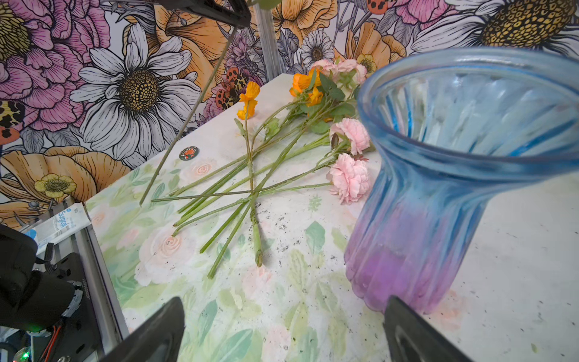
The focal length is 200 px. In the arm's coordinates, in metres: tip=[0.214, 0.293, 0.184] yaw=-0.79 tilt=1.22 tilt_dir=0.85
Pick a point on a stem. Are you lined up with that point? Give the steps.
Stem: at (214, 268)
Going straight down, the gripper lands at: (314, 356)
Error right in the image ≈ -0.137 m
Error up in the image ≈ 0.102 m
Image right, in the arm's axes = (cos(yaw), sin(yaw)) = (cos(-0.79), sin(-0.79)) = (0.704, -0.710)
Image up, in the arm's axes = (-sin(yaw), cos(yaw)) = (0.710, 0.704)
Move = error right * image right + error up * image up = -0.137 * (0.704, -0.710) + 0.102 * (0.710, 0.704) = (-0.024, 0.169) m
Goal = tip + move = (0.214, 0.293) + (-0.024, 0.169) = (0.190, 0.462) m
Length of the move = sqrt((-0.024)^2 + 0.169^2) = 0.171 m
Lined up (within 0.02 m)? 0.171 >= 0.02, so no
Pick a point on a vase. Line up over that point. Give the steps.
Vase: at (469, 116)
Going straight down, the gripper lands at: (314, 356)
Error right in the image ≈ 0.125 m
Error up in the image ≈ 0.090 m
Image right, in the arm's axes = (cos(yaw), sin(yaw)) = (cos(-0.79), sin(-0.79)) = (0.704, -0.710)
Image up, in the arm's axes = (-sin(yaw), cos(yaw)) = (0.710, 0.704)
Move = error right * image right + error up * image up = 0.125 * (0.704, -0.710) + 0.090 * (0.710, 0.704) = (0.152, -0.025) m
Goal = tip + move = (0.214, 0.293) + (0.152, -0.025) = (0.366, 0.268) m
Length of the move = sqrt(0.152^2 + (-0.025)^2) = 0.154 m
Lined up before moving (within 0.02 m)? 0.154 >= 0.02, so no
